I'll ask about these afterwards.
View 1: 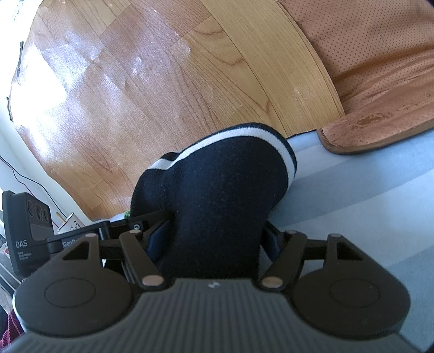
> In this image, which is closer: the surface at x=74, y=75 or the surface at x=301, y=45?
the surface at x=301, y=45
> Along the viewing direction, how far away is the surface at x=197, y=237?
about 9.4 cm
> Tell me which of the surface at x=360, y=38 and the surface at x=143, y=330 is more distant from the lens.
the surface at x=360, y=38
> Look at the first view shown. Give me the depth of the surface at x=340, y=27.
about 15.2 cm
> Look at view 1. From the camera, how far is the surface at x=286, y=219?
about 17.6 cm
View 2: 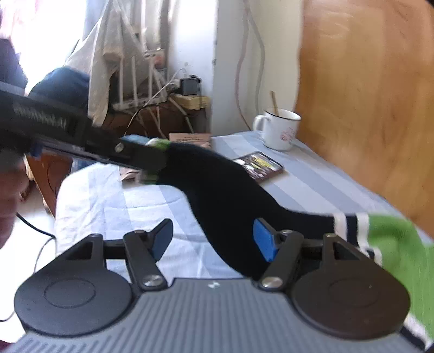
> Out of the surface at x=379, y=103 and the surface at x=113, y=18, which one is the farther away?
the surface at x=113, y=18
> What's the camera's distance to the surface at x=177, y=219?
about 25.3 cm
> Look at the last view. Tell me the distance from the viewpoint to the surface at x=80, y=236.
about 21.6 cm
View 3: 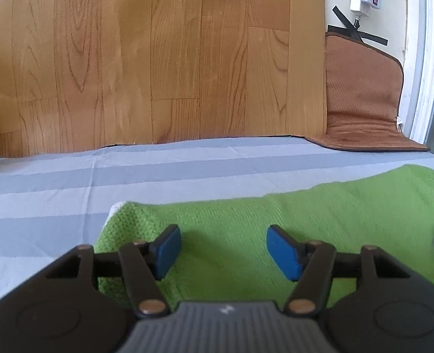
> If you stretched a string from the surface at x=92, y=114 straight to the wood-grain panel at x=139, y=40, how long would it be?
about 15.1 cm
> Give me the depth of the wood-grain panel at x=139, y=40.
about 37.1 cm
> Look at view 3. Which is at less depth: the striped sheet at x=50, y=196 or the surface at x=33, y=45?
the striped sheet at x=50, y=196
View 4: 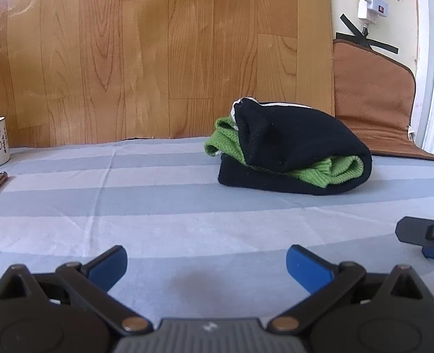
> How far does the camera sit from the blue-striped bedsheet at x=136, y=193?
about 27.3 cm
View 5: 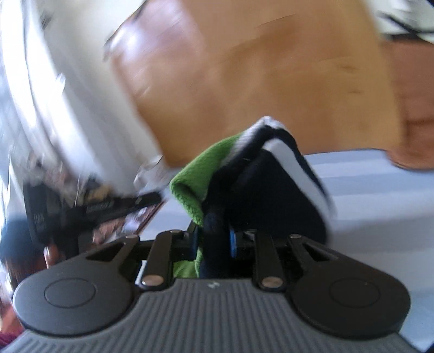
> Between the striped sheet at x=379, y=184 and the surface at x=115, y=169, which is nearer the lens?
the striped sheet at x=379, y=184
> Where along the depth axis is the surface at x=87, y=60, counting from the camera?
about 64.5 cm
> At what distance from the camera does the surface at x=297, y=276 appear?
about 6.5 cm
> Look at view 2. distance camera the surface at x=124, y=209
about 26.4 cm
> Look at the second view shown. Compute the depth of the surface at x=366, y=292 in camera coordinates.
about 4.2 cm
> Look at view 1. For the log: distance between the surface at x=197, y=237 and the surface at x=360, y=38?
about 26.9 cm
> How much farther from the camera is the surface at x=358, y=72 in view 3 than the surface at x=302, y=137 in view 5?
6.9 cm
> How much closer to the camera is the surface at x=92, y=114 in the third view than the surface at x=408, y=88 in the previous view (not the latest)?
14.4 cm
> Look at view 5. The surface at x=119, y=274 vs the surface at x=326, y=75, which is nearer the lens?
the surface at x=119, y=274
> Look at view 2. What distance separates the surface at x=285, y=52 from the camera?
about 46.6 cm
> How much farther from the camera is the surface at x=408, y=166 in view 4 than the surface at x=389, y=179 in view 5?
12.1 cm
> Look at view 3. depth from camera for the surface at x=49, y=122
about 38.0 cm
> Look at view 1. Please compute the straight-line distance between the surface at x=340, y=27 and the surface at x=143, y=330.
about 28.9 cm
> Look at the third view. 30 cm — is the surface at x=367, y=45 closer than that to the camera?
no
